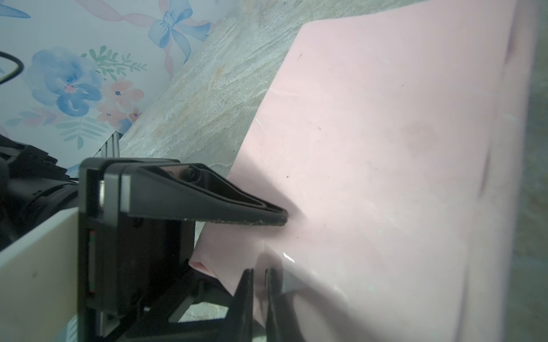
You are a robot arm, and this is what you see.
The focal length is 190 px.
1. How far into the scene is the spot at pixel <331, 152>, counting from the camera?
10.8 centimetres
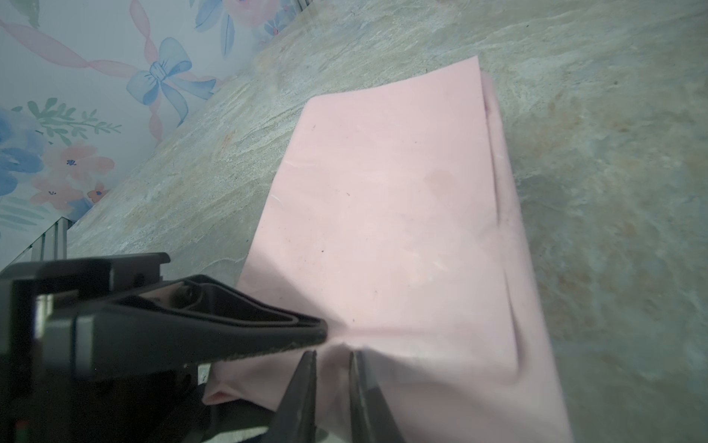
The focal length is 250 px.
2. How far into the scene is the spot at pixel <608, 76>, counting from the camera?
22.8 centimetres
